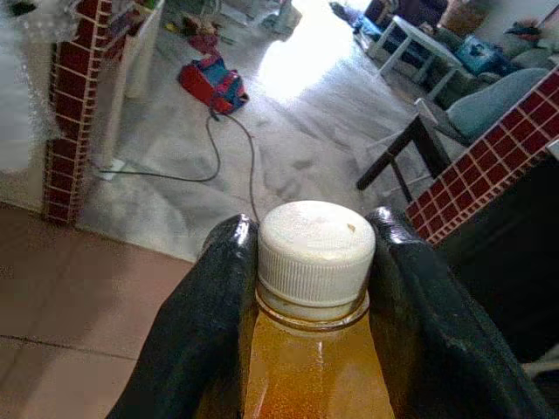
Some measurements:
Query: Report the depth value at point <147, 177>.
(1) 106 cm (2) 50 cm
Result: (1)
Query: depth from camera for point <130, 154>
(1) 166 cm (2) 110 cm (3) 251 cm
Result: (2)
Query: I'm trying to tell which is farther from the camera, point <456, 169> or point <552, 90>.
(1) point <456, 169> (2) point <552, 90>
Result: (1)
Query: Let me know whether point <115, 282> is farther from the camera than 63 cm.
(1) Yes (2) No
Result: (1)
Query: depth of point <293, 305>
(1) 8 cm (2) 13 cm
Result: (1)
Query: depth of point <148, 221>
(1) 97 cm (2) 65 cm
Result: (1)
